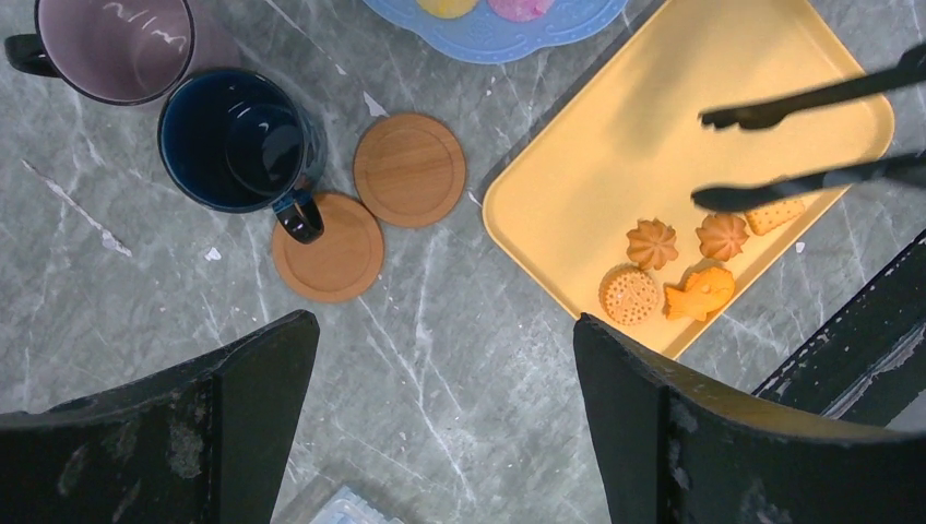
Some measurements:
Suppose the gripper picks items starting from the bottom of the frame and working up. Which of the translucent mauve mug located at [127, 46] or the dark-blue mug located at [239, 139] does it pick first?
Answer:
The dark-blue mug.
Splitting the photo down the middle, which half would be wrong to throw away if the dark-blue mug located at [239, 139] is needed, right or left?
Answer:
Left.
Suppose a toy car drives from the translucent mauve mug located at [127, 46] straight to the photo's right side. Does it have to cross the middle of the photo?
Answer:
Yes.
If the gripper needs to reach the translucent mauve mug located at [127, 46], does it go right or left from the camera's viewpoint?
Answer:
Left.
